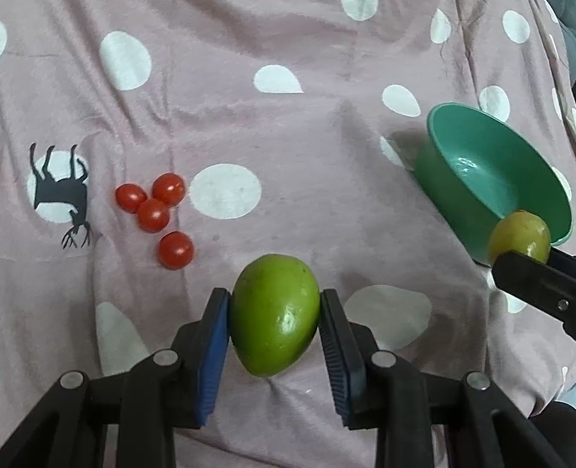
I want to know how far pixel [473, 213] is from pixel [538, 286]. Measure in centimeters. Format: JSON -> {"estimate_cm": 15.1}
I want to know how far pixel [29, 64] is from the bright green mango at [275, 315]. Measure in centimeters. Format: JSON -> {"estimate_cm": 33.8}
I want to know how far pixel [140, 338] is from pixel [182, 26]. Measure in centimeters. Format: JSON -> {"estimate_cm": 33.9}
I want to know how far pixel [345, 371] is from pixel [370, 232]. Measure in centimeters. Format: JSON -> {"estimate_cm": 21.8}
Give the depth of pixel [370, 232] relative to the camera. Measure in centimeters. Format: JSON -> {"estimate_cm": 28.4}
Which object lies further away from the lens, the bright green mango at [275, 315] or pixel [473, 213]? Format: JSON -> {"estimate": "pixel [473, 213]"}
